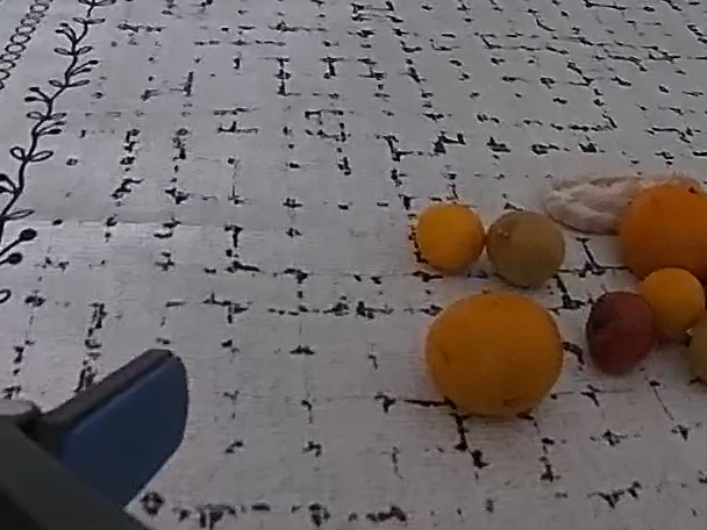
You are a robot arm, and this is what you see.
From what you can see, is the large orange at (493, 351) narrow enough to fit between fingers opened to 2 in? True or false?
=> True
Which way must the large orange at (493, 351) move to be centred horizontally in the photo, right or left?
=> left
